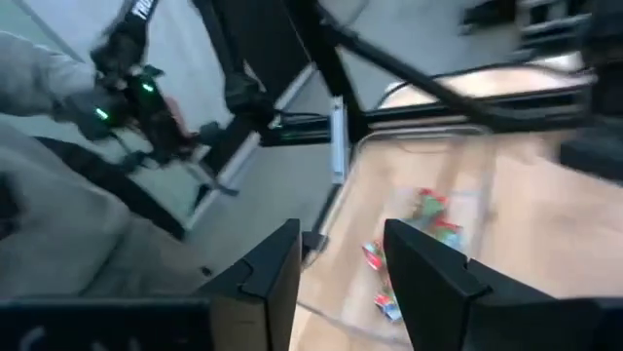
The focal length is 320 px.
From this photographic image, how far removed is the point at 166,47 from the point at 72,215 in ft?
6.087

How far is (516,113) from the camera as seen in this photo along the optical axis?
0.452 meters

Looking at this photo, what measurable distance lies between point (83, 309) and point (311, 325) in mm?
411

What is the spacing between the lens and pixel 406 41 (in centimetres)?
260.0

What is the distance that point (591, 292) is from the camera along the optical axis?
0.296 metres

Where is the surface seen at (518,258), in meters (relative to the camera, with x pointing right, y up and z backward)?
(0.229, -0.091, -0.345)

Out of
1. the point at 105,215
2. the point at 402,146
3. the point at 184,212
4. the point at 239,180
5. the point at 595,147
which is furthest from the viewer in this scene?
the point at 239,180

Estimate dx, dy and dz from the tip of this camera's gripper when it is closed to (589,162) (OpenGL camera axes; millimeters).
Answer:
(159, 27, -80)

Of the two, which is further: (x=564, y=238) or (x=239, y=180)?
(x=239, y=180)

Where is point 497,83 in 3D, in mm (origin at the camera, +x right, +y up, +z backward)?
(316, 159, -530)

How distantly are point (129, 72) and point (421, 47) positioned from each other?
2421 mm

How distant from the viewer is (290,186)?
2.087 m

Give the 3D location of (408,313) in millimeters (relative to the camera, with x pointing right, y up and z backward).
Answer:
(27, -38, -86)

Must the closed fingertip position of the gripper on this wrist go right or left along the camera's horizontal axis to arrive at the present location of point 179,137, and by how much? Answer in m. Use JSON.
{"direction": "left", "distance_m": 0.211}

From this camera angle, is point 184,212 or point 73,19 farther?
point 184,212

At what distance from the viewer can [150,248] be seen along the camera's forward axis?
30.59 inches

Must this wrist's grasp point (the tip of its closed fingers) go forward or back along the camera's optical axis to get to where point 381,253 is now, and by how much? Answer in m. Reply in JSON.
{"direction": "forward", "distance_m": 0.296}

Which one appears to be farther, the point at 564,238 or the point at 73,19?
the point at 73,19

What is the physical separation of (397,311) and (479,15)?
2.538 meters

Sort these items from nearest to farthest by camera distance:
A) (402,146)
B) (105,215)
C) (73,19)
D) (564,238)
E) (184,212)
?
(564,238) < (402,146) < (105,215) < (73,19) < (184,212)

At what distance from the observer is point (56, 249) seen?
559 mm

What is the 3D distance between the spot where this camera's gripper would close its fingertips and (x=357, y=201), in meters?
0.410

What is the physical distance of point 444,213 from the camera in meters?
0.426

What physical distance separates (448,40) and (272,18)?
1.417 meters

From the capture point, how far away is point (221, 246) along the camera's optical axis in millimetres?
1973

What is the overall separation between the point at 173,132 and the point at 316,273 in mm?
297

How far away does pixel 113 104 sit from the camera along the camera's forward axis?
0.436m
